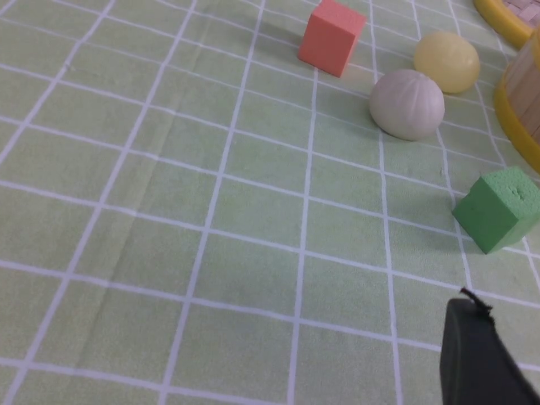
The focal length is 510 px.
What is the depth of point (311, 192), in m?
0.285
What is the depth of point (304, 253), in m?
0.253
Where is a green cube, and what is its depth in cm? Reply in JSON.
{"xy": [504, 204], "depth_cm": 28.0}
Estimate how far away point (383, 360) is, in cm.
22.7
